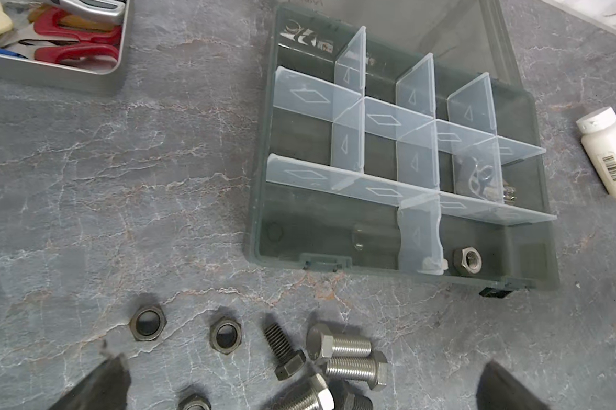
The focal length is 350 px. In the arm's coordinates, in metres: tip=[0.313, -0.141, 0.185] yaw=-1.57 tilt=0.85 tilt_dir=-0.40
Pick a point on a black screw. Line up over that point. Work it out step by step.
Black screw: pixel (291, 360)
Going straight down, the gripper lands at: (198, 323)
Offset right in the picture ~ 0.063 m
Offset up in the picture ~ -0.023 m
Picture right, in the arm's axes = (cos(yaw), sin(yaw)) = (cos(-1.57), sin(-1.57)) = (0.001, -1.000)
Picture up, in the arm's axes = (-sin(yaw), cos(yaw)) = (1.000, 0.001)
Move = offset right * picture right + offset up * picture up = 0.063 * (0.001, -1.000) + (-0.023) * (1.000, 0.001) = (-0.023, -0.063) m
Goal = tip + move = (0.313, -0.141) + (-0.023, -0.063) = (0.290, -0.204) m
Distance to move = sqrt((-0.023)**2 + (-0.063)**2) = 0.067 m
Lined up before the move (within 0.02 m)? 0.067 >= 0.02, so no
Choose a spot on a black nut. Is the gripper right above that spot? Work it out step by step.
Black nut: pixel (193, 408)
Going straight down, the gripper lands at: (198, 323)
Offset right in the picture ~ 0.000 m
Offset up in the picture ~ -0.049 m
Picture right, in the arm's axes = (cos(yaw), sin(yaw)) = (cos(-1.57), sin(-1.57)) = (0.001, -1.000)
Picture up, in the arm's axes = (-sin(yaw), cos(yaw)) = (1.000, 0.001)
Move = offset right * picture right + offset up * picture up = 0.000 * (0.001, -1.000) + (-0.049) * (1.000, 0.001) = (-0.049, 0.000) m
Goal = tip + move = (0.313, -0.141) + (-0.049, 0.000) = (0.264, -0.141) m
Distance to move = sqrt((-0.049)**2 + 0.000**2) = 0.049 m
Lined up (within 0.02 m)? 0.049 >= 0.02, so no
